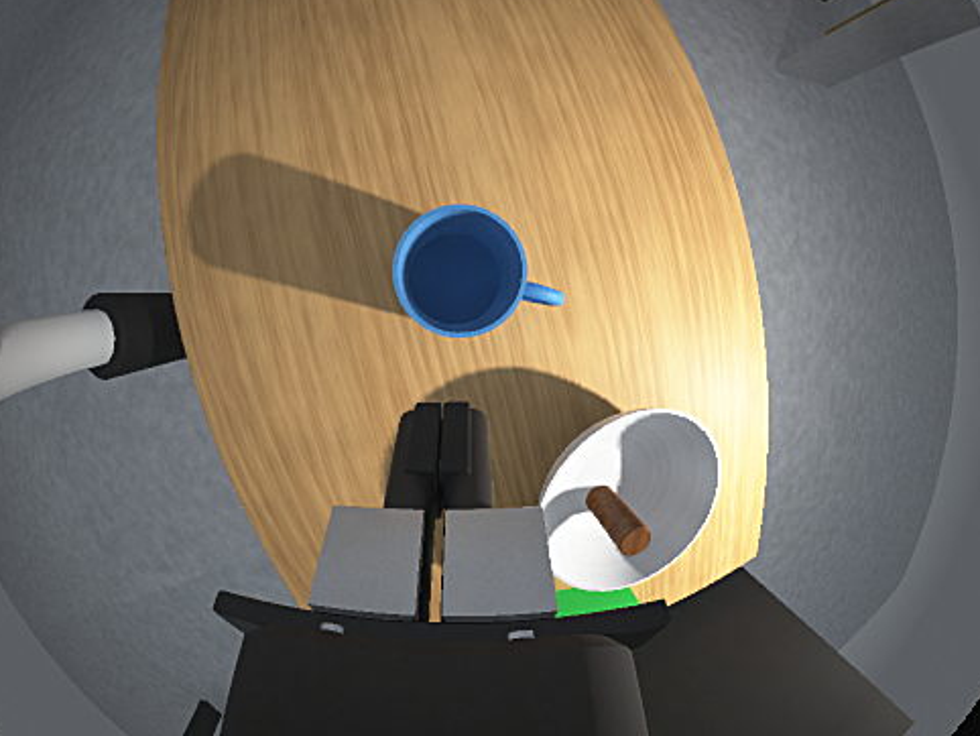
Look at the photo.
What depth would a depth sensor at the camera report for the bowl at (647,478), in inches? 13.4 inches
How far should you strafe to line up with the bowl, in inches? right 7.3 inches
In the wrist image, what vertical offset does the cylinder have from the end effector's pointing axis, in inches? down 7.0 inches
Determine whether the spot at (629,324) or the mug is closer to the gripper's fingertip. the mug
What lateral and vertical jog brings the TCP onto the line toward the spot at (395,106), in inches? left 2.2 inches, up 4.7 inches
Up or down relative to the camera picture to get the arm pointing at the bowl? down
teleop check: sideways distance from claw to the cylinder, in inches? right 5.1 inches
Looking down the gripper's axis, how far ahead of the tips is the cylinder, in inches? 2.7 inches
